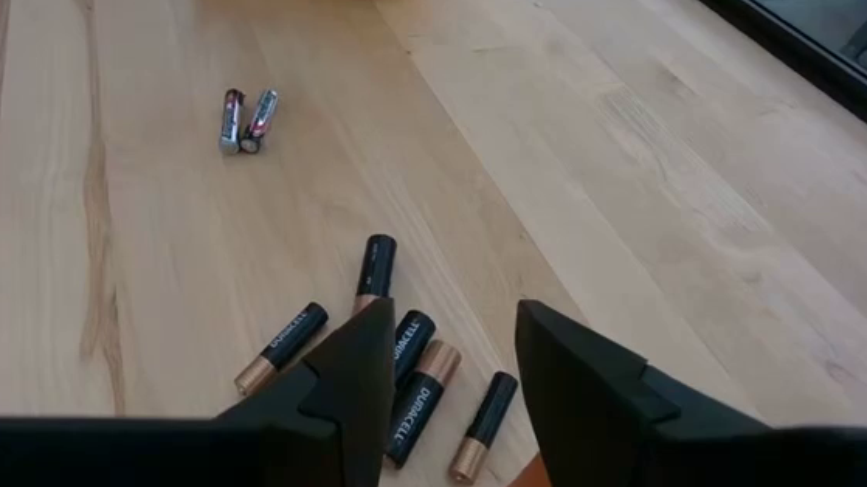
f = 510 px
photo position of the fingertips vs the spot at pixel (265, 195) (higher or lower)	lower
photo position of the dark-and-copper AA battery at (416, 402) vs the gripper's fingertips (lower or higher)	lower
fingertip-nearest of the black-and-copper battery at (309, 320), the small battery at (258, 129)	black-and-copper battery
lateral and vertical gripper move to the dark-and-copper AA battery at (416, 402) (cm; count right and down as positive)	-1, 7
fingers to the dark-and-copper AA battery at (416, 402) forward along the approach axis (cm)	5
